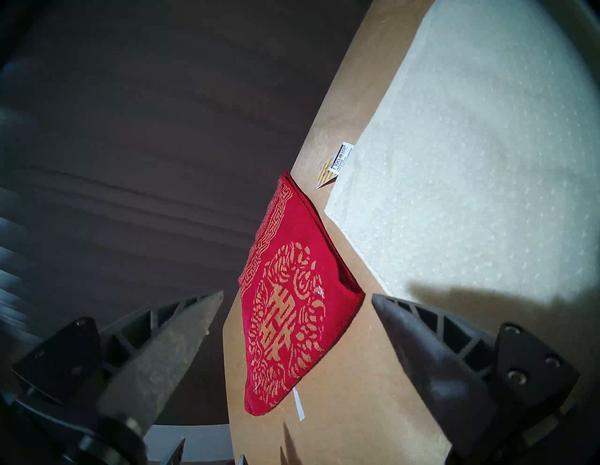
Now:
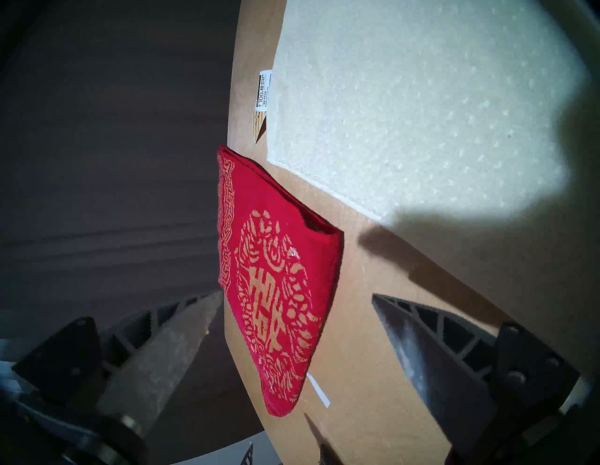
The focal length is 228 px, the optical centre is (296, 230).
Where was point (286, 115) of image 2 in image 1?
[352, 187]
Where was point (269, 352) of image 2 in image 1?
[266, 358]
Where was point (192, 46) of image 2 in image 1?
[283, 63]
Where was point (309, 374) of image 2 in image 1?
[295, 389]
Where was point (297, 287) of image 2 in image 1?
[313, 319]
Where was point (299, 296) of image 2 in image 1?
[312, 326]
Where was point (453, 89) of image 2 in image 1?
[473, 243]
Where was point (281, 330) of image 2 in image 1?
[285, 346]
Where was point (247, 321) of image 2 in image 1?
[254, 325]
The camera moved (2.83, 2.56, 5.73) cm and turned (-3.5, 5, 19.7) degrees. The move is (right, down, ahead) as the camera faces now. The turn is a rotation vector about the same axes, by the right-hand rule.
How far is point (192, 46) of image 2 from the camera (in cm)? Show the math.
In image 1: (283, 63)
Lens distortion: too large to triangulate
Depth ≈ 68.3 cm
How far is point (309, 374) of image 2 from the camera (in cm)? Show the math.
In image 1: (295, 389)
Lens distortion: too large to triangulate
Depth ≈ 25.3 cm
